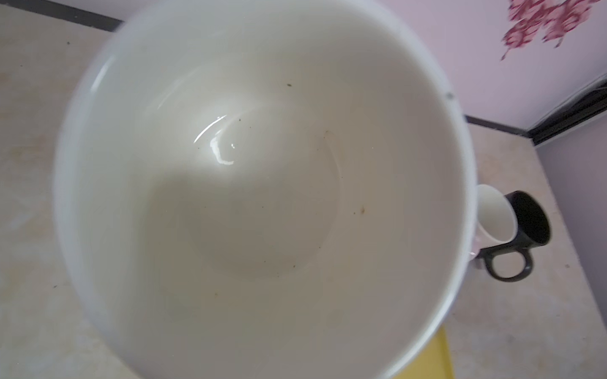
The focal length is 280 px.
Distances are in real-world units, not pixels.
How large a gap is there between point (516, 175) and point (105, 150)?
0.79 meters

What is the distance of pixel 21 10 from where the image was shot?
1.196 ft

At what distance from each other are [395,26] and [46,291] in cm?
37.7

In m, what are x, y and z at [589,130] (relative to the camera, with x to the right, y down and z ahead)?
(0.639, -0.121, 0.715)

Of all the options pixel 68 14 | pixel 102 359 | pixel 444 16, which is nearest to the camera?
pixel 102 359

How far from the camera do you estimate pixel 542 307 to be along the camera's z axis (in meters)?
0.55

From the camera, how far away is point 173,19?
50mm

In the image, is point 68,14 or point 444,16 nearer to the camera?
point 68,14

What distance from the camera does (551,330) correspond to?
531 mm

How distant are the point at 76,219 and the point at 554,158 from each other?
96.7 centimetres

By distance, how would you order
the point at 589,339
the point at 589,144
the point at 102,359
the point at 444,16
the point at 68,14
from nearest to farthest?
1. the point at 102,359
2. the point at 68,14
3. the point at 444,16
4. the point at 589,339
5. the point at 589,144

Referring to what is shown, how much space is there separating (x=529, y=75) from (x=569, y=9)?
0.13 m

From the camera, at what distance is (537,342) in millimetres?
507

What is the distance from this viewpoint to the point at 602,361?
549 millimetres

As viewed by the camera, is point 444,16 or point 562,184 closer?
point 444,16

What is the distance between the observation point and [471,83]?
2.113ft

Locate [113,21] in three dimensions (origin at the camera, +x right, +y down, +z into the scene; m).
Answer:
(-0.303, -0.249, 0.427)

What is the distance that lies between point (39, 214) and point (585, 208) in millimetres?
1006

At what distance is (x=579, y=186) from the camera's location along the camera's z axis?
0.71 meters

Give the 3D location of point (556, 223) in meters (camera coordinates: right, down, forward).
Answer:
(0.530, 0.070, 0.659)

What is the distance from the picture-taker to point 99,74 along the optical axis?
0.05 meters

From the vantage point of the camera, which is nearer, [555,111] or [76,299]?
[76,299]

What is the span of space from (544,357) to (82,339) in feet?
2.21
